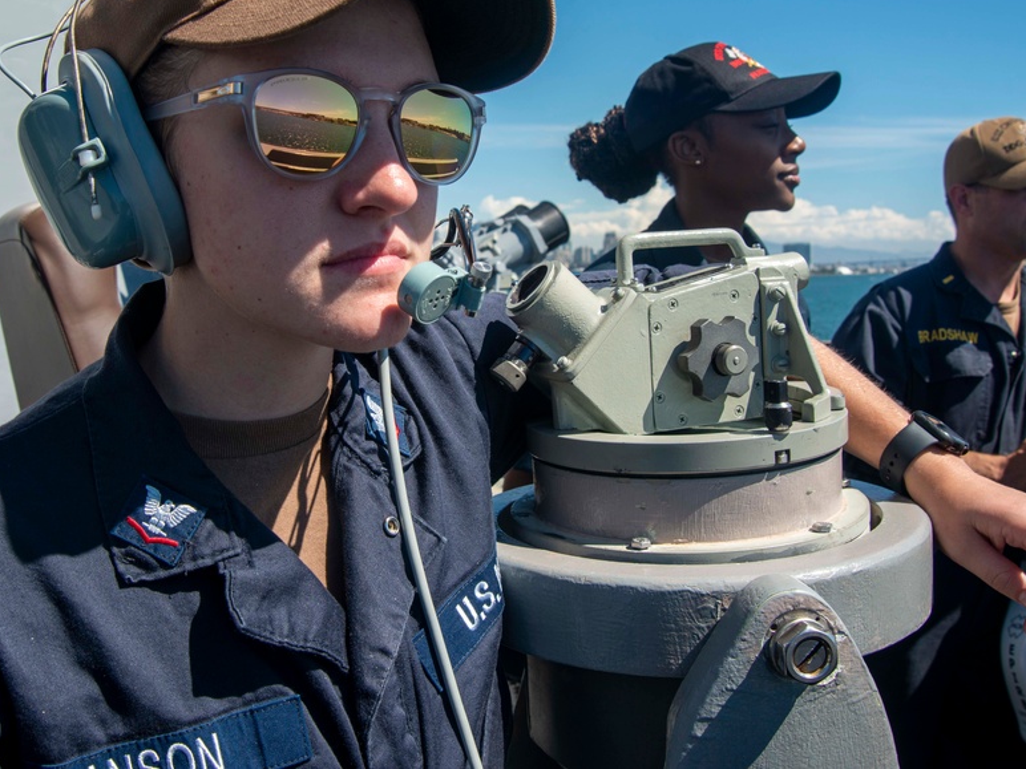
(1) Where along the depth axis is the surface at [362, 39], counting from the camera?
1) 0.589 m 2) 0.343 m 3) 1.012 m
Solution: 1) 0.589 m
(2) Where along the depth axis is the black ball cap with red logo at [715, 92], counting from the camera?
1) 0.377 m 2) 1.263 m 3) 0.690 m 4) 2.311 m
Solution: 2) 1.263 m
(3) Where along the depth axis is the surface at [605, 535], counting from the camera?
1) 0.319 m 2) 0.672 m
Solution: 2) 0.672 m
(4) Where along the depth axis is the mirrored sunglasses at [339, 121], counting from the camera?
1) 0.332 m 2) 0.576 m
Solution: 2) 0.576 m
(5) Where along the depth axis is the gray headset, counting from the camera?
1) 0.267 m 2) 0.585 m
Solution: 2) 0.585 m
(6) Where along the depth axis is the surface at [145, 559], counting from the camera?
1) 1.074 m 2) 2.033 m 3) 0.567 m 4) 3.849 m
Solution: 3) 0.567 m
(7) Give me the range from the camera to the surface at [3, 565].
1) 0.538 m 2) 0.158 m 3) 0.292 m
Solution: 1) 0.538 m
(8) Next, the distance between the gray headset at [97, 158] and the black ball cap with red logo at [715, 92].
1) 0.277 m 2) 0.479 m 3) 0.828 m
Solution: 3) 0.828 m
